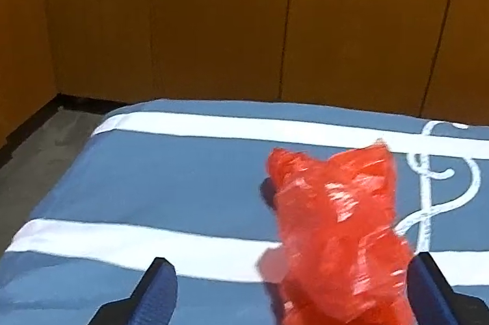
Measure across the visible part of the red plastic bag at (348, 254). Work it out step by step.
Physical size ≈ 4.9 cm
Edge pixels: (286, 260), (409, 249)
Size in pixels = sqrt((409 - 286)^2 + (260 - 249)^2) = 123 px
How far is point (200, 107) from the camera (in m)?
0.331
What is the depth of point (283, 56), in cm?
97.5
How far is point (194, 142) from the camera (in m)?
0.289
